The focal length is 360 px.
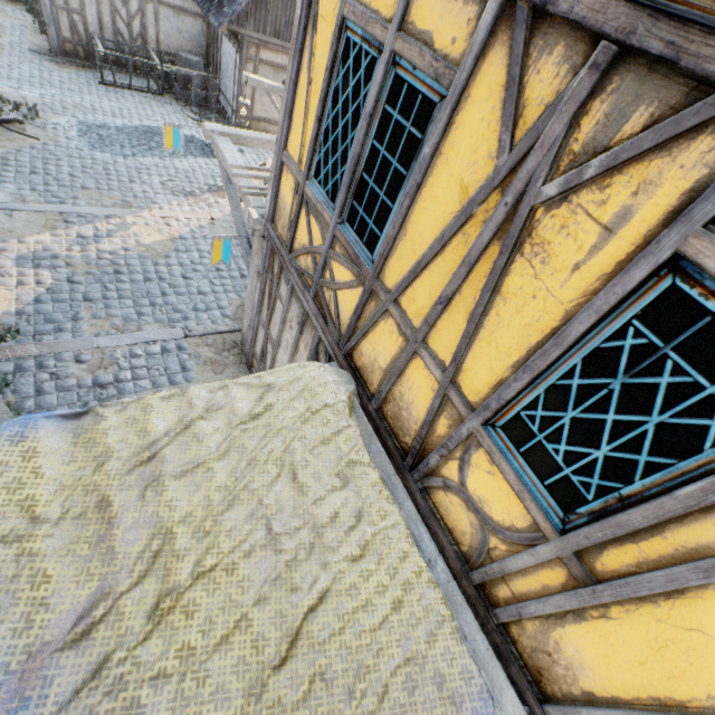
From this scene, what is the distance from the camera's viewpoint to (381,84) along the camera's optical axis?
259 cm

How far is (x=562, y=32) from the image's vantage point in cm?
160

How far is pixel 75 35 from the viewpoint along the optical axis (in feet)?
41.5

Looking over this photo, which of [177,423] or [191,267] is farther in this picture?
[191,267]

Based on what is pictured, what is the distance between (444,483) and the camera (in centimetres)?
271

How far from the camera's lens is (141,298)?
714 cm

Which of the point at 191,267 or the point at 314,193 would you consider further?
the point at 191,267

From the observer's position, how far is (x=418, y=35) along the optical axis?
2264mm

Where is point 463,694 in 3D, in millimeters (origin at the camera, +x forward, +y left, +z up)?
(2117, -625, -1995)

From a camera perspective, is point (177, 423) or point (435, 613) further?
point (177, 423)

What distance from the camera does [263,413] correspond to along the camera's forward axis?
2867 mm

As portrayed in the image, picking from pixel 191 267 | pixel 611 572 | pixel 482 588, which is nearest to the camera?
pixel 611 572

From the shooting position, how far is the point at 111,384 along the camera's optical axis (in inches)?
229

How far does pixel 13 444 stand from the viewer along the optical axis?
218 centimetres

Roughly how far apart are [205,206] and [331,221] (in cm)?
812

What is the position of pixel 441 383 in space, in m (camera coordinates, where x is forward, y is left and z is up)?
(2.53, -0.60, -0.19)

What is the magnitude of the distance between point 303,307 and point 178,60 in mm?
15619

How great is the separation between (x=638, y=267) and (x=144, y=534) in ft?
9.41

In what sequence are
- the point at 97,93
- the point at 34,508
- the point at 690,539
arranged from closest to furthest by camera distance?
the point at 690,539 → the point at 34,508 → the point at 97,93

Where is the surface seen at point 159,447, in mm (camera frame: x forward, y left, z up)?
(2443, 1355, -615)

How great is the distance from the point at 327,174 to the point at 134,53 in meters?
16.4

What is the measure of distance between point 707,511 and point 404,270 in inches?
82.1

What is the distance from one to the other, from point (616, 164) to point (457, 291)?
3.31 feet
